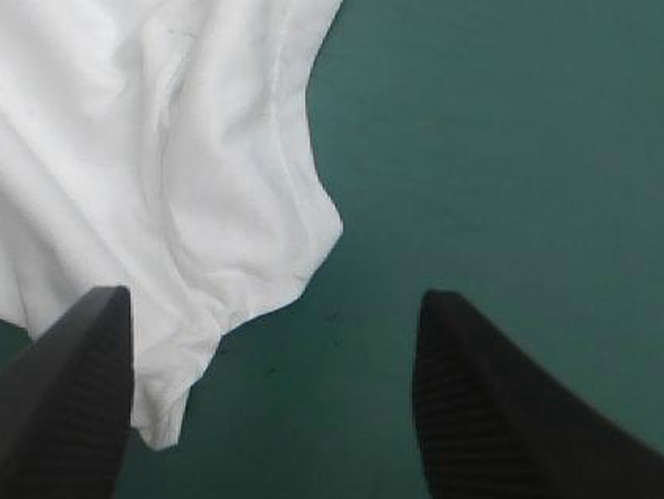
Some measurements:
Question: Is the fabric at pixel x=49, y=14 less than 13 inches away from the gripper tips or not?
A: No B: Yes
Answer: B

